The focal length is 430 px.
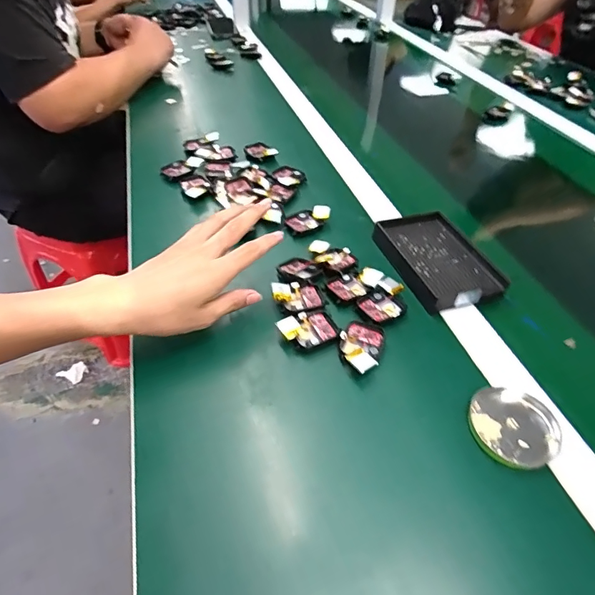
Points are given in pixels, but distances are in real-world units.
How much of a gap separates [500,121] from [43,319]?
84.0 centimetres

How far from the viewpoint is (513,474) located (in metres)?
0.314

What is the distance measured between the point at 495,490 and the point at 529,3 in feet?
4.436

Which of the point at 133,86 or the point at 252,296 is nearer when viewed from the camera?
the point at 252,296

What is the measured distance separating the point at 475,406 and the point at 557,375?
0.410 ft

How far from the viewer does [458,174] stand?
1391 mm

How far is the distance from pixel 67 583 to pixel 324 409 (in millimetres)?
795

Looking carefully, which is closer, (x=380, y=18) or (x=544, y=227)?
(x=544, y=227)

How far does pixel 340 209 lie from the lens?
1.800 ft

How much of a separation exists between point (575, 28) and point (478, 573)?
1.306m

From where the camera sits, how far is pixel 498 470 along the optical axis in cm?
31.7

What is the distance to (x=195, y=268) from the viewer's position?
35.8cm

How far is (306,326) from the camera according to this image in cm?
40.5

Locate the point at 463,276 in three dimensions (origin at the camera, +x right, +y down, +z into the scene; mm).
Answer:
(175, -22, 450)

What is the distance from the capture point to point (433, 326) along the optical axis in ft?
1.351

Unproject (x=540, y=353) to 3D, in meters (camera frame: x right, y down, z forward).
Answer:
(0.243, 0.056, 0.427)

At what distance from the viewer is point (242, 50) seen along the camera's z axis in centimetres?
105.1

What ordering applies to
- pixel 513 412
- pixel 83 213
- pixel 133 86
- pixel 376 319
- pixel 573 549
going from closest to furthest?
pixel 573 549 < pixel 513 412 < pixel 376 319 < pixel 133 86 < pixel 83 213

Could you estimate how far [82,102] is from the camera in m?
0.696

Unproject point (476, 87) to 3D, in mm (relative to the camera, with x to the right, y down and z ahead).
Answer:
(556, -652, 1325)

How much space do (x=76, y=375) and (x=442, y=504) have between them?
1152 millimetres

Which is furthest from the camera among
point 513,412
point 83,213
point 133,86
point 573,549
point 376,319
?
point 83,213

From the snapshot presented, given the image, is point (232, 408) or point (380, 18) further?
point (380, 18)
